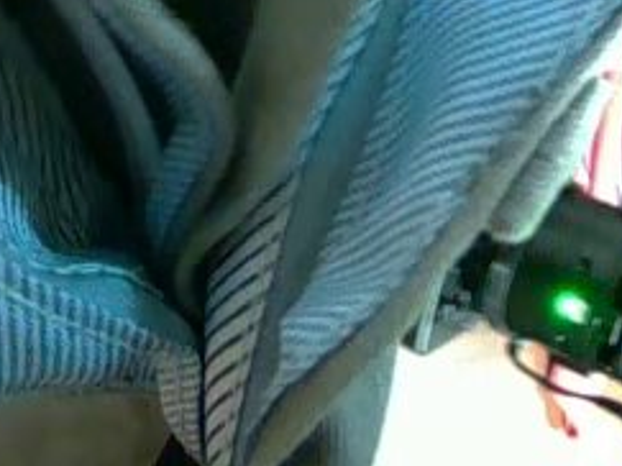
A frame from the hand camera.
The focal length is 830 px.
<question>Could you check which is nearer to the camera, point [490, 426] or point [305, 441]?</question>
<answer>Closer: point [305, 441]</answer>
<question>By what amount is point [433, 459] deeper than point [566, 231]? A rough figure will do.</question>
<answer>Approximately 28 centimeters.</answer>
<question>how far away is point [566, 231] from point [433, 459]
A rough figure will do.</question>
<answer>About 31 centimeters, straight-line.</answer>
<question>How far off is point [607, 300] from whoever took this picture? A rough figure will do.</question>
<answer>27 centimeters, roughly.</answer>
